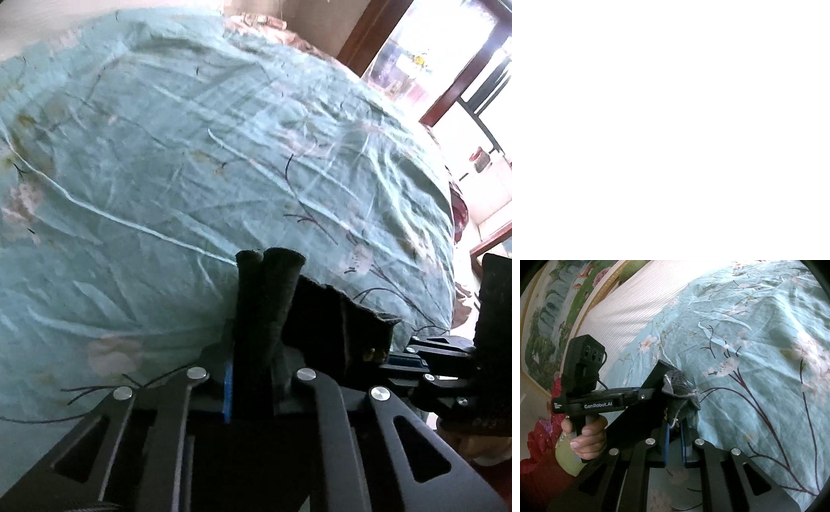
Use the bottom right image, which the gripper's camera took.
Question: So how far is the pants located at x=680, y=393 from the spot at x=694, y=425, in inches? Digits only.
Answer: 1.3

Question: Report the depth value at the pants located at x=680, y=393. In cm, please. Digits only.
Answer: 11.3

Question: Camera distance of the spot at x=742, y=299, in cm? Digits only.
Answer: 14.1

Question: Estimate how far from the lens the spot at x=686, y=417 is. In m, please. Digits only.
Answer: 0.109

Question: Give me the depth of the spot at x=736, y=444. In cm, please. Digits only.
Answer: 6.7

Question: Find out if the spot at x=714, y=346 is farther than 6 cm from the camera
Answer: Yes

